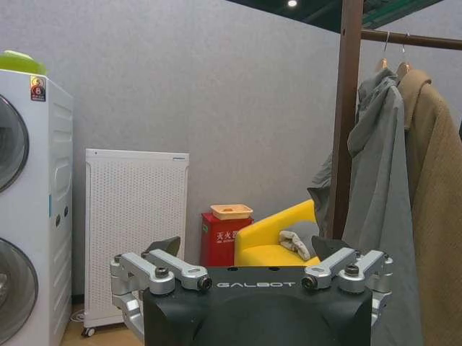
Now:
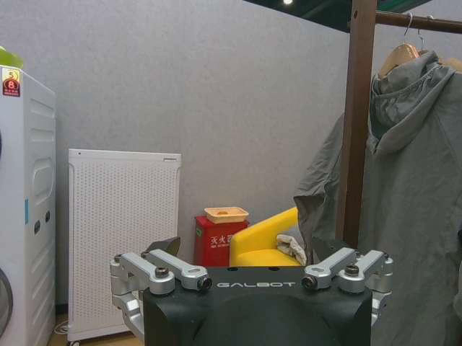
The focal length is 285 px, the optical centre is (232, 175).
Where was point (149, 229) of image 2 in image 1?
[159, 224]
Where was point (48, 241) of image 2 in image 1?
[66, 235]
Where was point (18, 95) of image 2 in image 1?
[44, 100]
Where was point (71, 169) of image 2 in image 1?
[88, 168]
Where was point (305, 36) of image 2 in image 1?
[308, 40]
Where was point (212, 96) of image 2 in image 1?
[218, 98]
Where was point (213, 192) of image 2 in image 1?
[219, 190]
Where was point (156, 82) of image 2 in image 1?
[165, 85]
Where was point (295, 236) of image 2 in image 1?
[297, 231]
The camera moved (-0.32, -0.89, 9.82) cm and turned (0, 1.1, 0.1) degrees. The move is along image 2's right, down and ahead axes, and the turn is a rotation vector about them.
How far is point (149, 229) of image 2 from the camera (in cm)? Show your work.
In image 1: (159, 224)
Lens distortion: small
Without the rotation = (159, 224) rotated by (0, -1.1, -0.1) degrees = (153, 224)
Shift in y = 224 - 229 = -5 px, too small to triangulate
Estimated depth ≈ 159.3 cm
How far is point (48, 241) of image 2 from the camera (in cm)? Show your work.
In image 1: (66, 235)
Lens distortion: small
Without the rotation = (66, 235) rotated by (0, -1.1, -0.1) degrees = (59, 236)
Shift in x = 59 - 48 = 11 px
Pixels from centre = 59 - 232 = -173 px
Depth = (focal length × move right - pixels from centre × move ahead) / shift = (285 × (-0.32) - (-173) × 9.82) / 11 = (-91.2 - (-1698.86)) / 11 = 1607.66 / 11 = 146.2 cm
